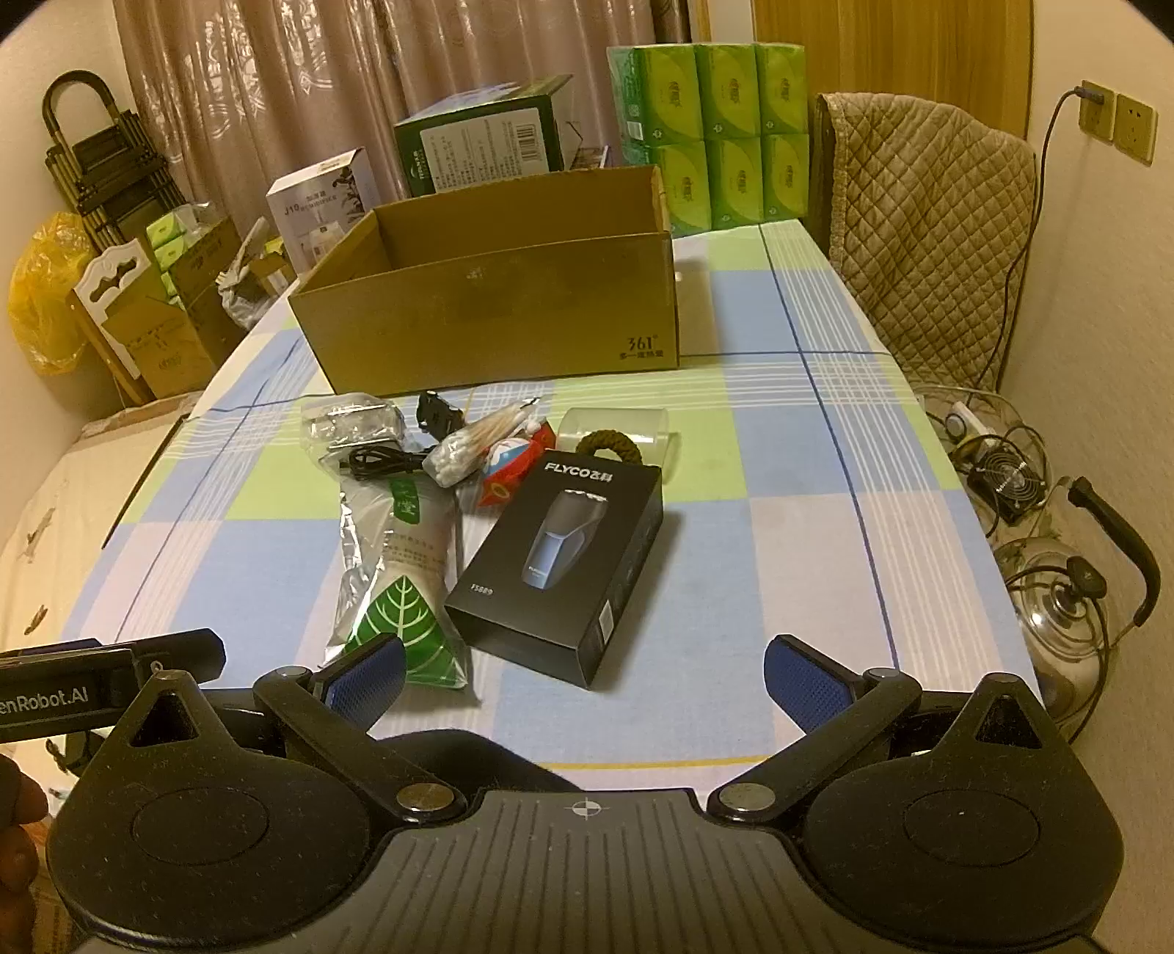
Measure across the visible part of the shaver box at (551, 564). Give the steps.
Physical span ≈ 13.1 cm
Endpoints: (510, 660), (599, 457)
Apparent span = sqrt((599 - 510)^2 + (660 - 457)^2) = 222 px
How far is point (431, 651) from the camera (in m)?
0.286
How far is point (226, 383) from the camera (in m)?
0.586
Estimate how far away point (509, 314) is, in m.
0.422
